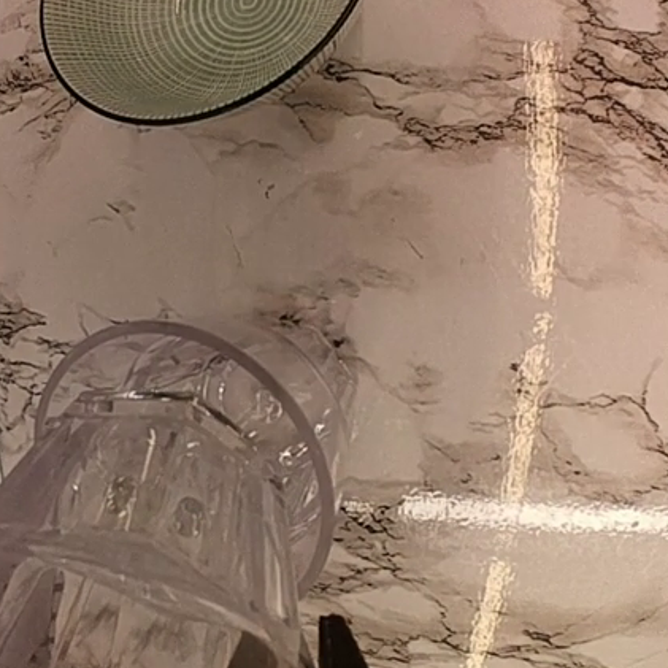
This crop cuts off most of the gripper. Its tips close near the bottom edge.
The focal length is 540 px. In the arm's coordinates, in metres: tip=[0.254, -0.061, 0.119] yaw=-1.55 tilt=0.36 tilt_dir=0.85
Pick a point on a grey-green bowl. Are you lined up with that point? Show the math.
Grey-green bowl: pixel (191, 34)
Where the gripper would land: (379, 443)
Offset right in the picture ≈ -0.066 m
Offset up in the picture ≈ 0.158 m
Picture right, in the arm's axes = (cos(yaw), sin(yaw)) = (cos(-1.55), sin(-1.55)) = (0.021, -1.000)
Picture up, in the arm's axes = (-sin(yaw), cos(yaw)) = (1.000, 0.021)
Move = offset right * picture right + offset up * picture up = -0.066 * (0.021, -1.000) + 0.158 * (1.000, 0.021) = (0.157, 0.069) m
Goal = tip + move = (0.254, -0.061) + (0.157, 0.069) = (0.411, 0.008) m
Length of the move = sqrt(0.157^2 + 0.069^2) = 0.171 m
Lined up (within 0.02 m)? 0.171 >= 0.02, so no
